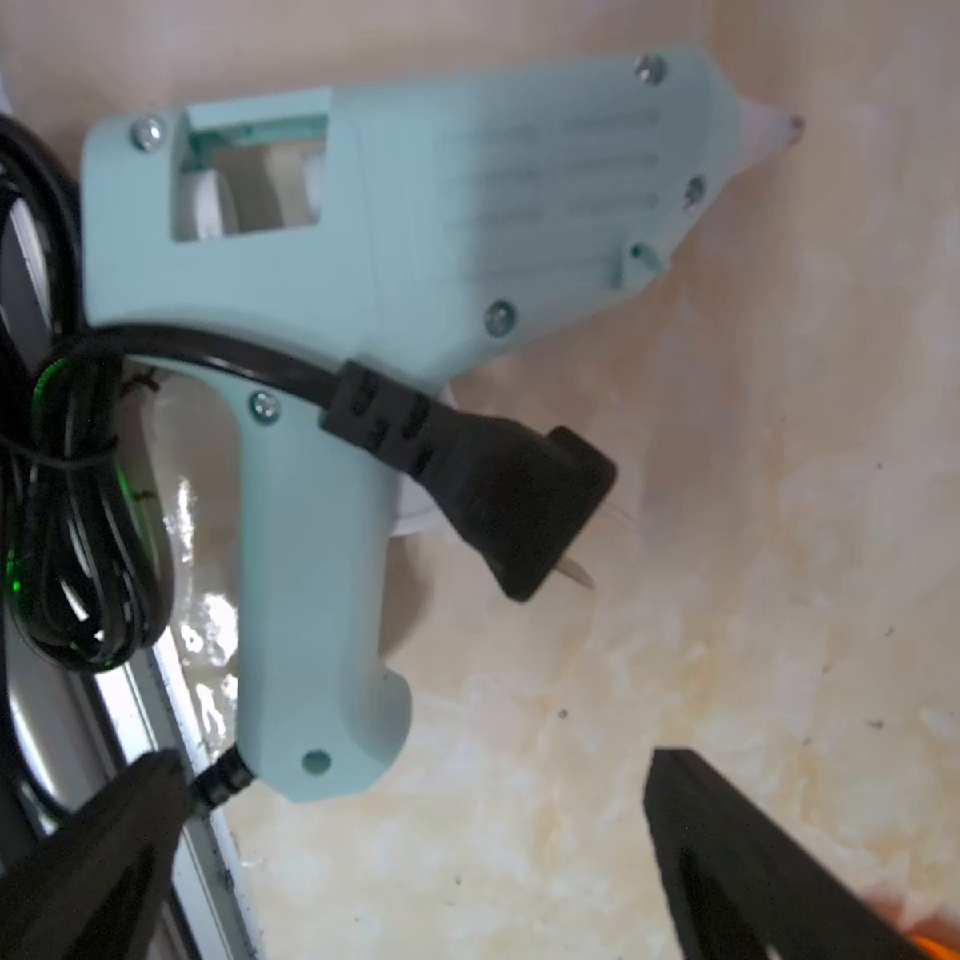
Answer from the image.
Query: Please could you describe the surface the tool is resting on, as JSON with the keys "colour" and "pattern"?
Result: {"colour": "beige", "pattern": "marbled"}
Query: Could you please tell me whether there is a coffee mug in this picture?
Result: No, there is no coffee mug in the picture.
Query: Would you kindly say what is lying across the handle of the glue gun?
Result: A black power plug on its cord is lying across the handle of the glue gun.
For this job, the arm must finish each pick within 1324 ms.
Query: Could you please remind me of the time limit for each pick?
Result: 1324 ms
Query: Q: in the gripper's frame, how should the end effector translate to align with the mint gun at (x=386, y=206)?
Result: Move 0.4 centimeters to the left and 8.5 centimeters up to align with the mint gun at (x=386, y=206).
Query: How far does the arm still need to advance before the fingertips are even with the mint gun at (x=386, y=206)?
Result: Approximately 2.3 centimeters.
